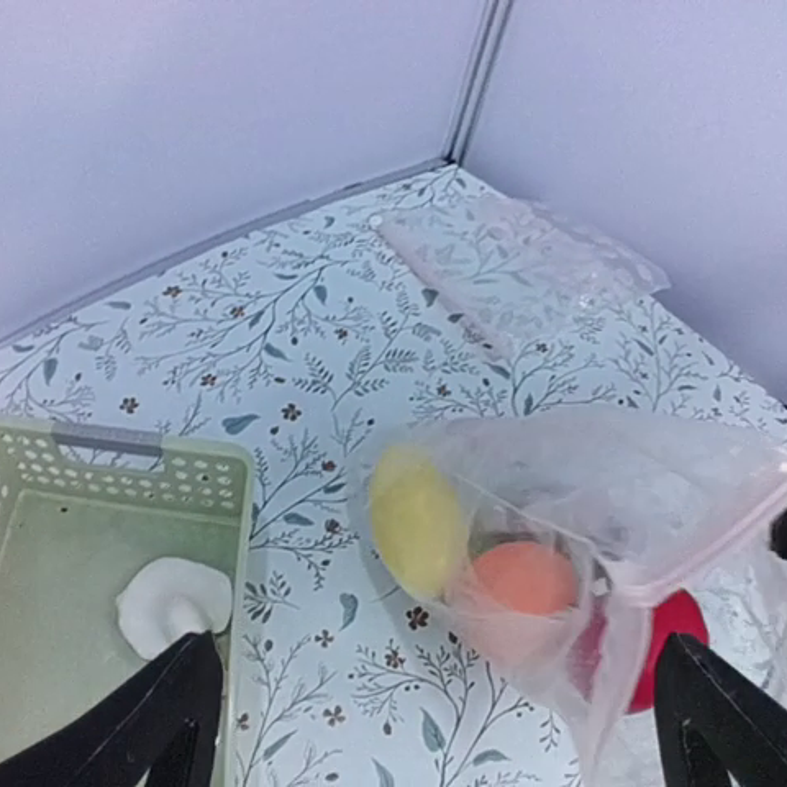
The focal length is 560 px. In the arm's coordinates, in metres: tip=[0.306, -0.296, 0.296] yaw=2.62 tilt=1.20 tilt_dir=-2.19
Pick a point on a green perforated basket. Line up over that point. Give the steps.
Green perforated basket: at (45, 532)
Going straight down, the gripper lands at: (328, 762)
Gap right in the picture ≈ -0.229 m
Gap up in the picture ≈ 0.122 m
Picture right, in the arm's axes = (cos(yaw), sin(yaw)) = (cos(2.62), sin(2.62)) = (-0.867, 0.498)
Picture up, in the arm's axes = (-sin(yaw), cos(yaw)) = (-0.498, -0.867)
Move = gap right × picture right + gap up × picture up = -0.229 × (-0.867, 0.498) + 0.122 × (-0.498, -0.867) = (0.138, -0.220) m
Goal = tip + move = (0.306, -0.296) + (0.138, -0.220) = (0.444, -0.516) m
Distance to move = √(0.138² + (-0.220)²) = 0.260 m
Lined up already (within 0.02 m)? 0.260 ≥ 0.02, so no
